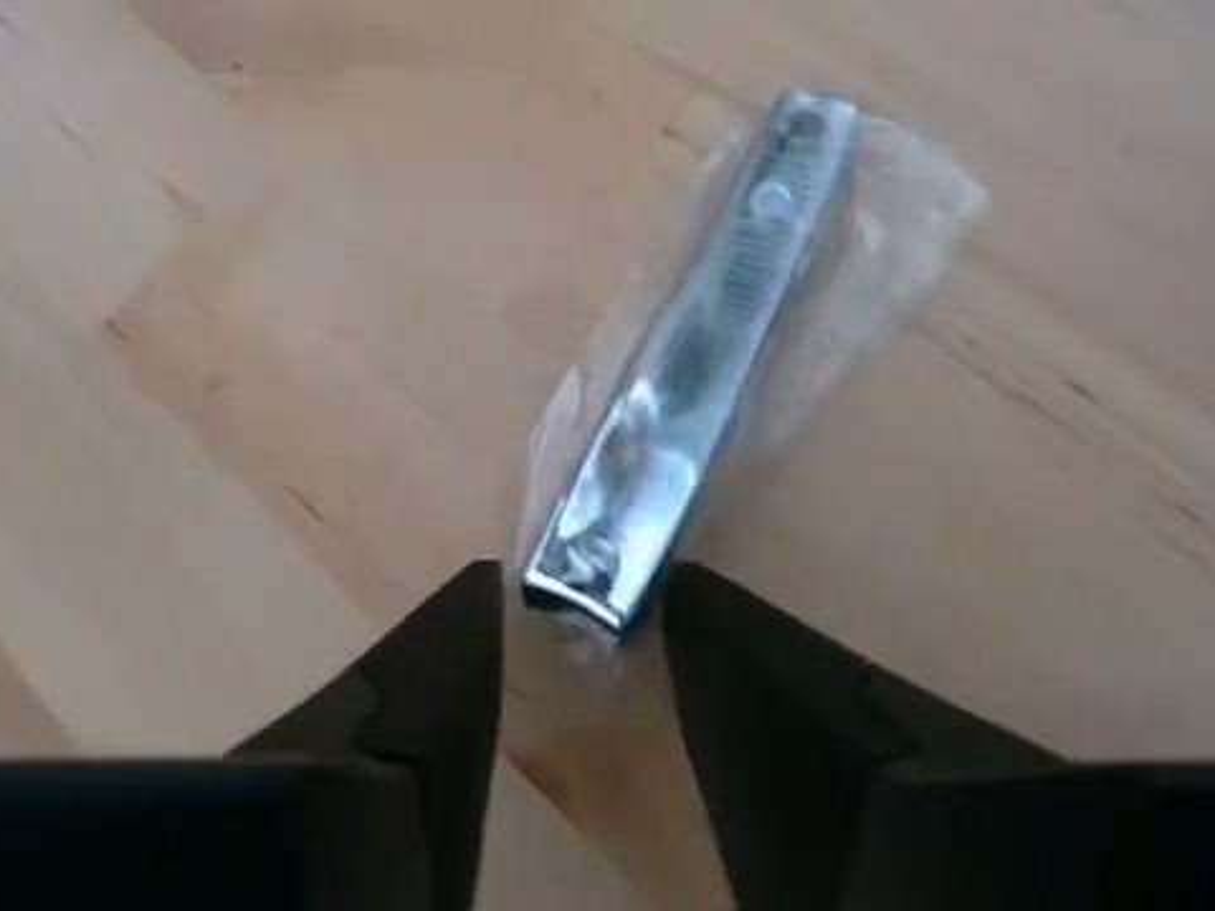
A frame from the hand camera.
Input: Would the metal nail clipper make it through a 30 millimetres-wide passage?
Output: yes
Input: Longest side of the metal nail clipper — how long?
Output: Somewhere around 83 millimetres.
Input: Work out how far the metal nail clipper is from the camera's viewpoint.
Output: The metal nail clipper sits about 107 millimetres away.
